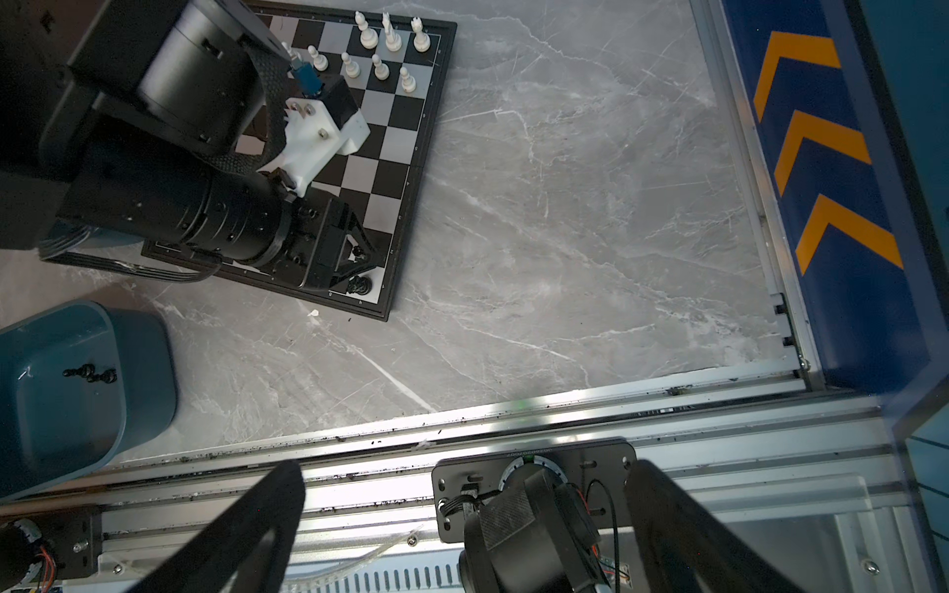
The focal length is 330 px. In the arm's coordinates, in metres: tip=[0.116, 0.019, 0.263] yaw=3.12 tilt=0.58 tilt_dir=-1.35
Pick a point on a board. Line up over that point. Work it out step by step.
Board: pixel (373, 178)
Spot straight below the gripper: (498, 363)
Gap right in the image ≈ -0.133 m
Gap up in the image ≈ 0.186 m
Image right, in the arm's axes = (cos(yaw), sin(yaw)) = (cos(3.12), sin(3.12)) = (-1.000, 0.022)
Image up, in the arm's axes = (-sin(yaw), cos(yaw)) = (-0.022, -1.000)
Move = gap right * image right + gap up * image up = -0.133 * (-1.000, 0.022) + 0.186 * (-0.022, -1.000) = (0.129, -0.189) m
New position = tip + move = (0.116, 0.019) + (0.129, -0.189) = (0.245, -0.170) m
Distance to move = sqrt(0.129^2 + (-0.189)^2) = 0.229 m
Lined up already (within 0.02 m)? 0.229 >= 0.02, so no
